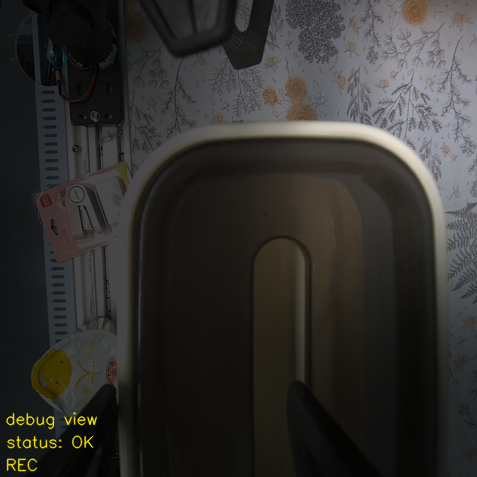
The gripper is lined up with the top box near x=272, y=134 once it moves 2.4 cm to the right and 7.5 cm up.
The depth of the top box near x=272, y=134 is 9.6 cm.
